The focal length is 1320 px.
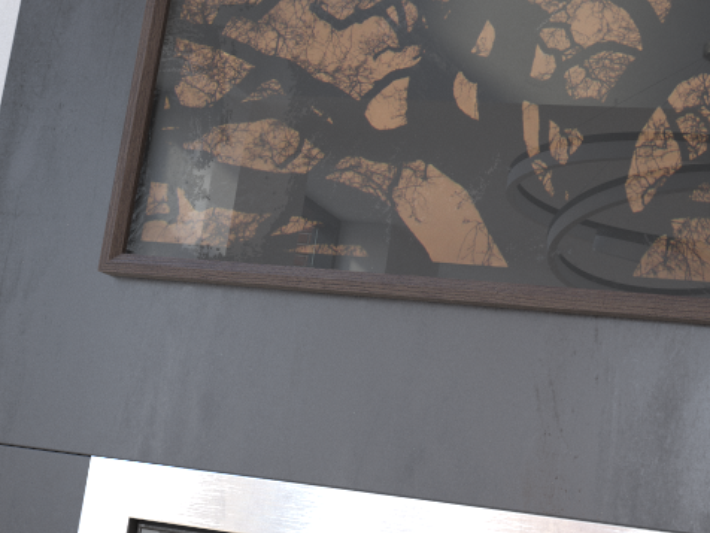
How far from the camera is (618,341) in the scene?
150 cm

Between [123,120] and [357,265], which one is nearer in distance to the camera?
[357,265]

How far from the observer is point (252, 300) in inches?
66.2

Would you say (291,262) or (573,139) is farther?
(291,262)

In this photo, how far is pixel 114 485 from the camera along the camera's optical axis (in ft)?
5.54

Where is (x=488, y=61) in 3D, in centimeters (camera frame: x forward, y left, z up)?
(162, -16, 25)

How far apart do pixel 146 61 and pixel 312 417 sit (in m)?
0.53

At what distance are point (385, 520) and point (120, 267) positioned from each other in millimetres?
484

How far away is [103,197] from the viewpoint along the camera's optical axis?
1.80 metres

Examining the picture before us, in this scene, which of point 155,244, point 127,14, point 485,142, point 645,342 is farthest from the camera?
point 127,14

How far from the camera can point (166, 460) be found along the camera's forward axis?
168cm

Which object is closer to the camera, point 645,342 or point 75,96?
point 645,342

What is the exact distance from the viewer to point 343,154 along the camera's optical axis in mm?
1663

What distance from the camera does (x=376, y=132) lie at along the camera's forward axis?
65.1 inches

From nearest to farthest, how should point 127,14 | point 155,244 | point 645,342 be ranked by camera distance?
point 645,342 → point 155,244 → point 127,14

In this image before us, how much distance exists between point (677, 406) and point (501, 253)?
0.27 meters

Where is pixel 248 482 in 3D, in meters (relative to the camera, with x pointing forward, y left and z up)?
(1.62, 0.13, -0.26)

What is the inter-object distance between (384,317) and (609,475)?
13.3 inches

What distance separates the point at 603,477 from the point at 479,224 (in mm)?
333

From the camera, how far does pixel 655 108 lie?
5.01ft

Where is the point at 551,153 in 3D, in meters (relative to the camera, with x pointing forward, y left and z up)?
(1.56, -0.23, 0.13)

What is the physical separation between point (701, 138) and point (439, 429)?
1.49 feet

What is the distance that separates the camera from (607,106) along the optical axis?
1.55 metres
